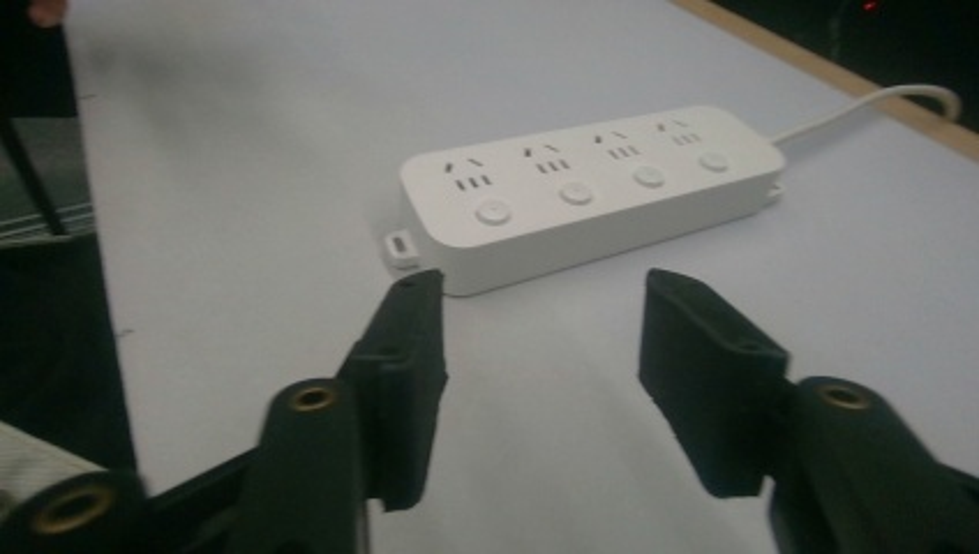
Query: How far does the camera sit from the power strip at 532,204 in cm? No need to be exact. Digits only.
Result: 22
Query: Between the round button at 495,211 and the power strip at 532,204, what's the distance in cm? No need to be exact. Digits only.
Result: 2
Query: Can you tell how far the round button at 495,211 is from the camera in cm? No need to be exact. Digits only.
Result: 22
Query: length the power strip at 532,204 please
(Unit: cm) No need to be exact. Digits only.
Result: 21
